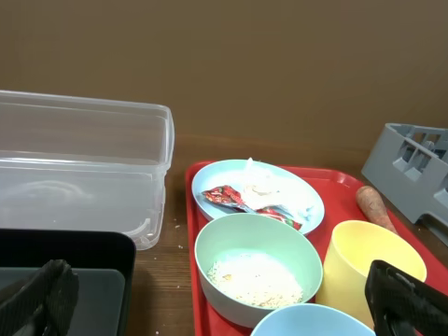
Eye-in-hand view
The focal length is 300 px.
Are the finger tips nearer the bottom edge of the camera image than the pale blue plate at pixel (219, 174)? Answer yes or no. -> yes
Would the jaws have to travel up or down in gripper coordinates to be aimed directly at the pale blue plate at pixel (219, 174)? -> down
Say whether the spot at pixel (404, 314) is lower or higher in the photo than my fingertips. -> lower
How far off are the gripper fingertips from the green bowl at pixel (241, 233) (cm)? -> 23.8
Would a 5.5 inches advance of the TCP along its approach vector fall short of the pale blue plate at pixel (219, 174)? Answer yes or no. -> yes
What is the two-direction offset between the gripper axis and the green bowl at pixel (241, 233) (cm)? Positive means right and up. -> (2.1, -13.6)
